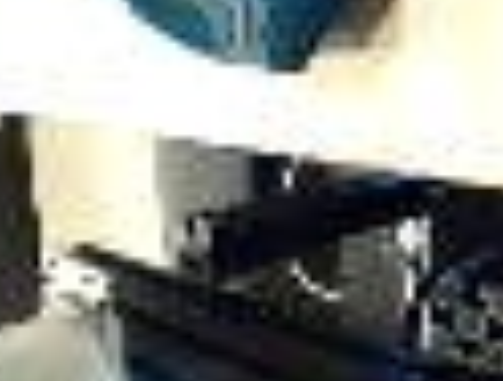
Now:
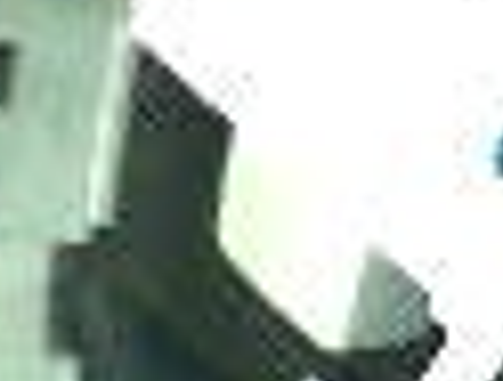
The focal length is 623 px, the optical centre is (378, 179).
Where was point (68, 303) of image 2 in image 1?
out of view
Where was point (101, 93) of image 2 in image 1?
out of view
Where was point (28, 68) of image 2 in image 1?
out of view
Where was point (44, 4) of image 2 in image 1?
out of view
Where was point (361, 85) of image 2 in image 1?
out of view
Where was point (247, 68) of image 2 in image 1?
out of view
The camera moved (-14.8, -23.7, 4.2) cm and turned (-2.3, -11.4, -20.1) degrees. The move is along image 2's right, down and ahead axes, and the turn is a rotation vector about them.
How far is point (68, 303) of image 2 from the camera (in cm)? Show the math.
Same point in image 1: out of view, so can't triangulate
Depth ≈ 373.6 cm
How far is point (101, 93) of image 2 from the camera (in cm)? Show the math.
Same point in image 1: out of view, so can't triangulate
Depth ≈ 337.1 cm
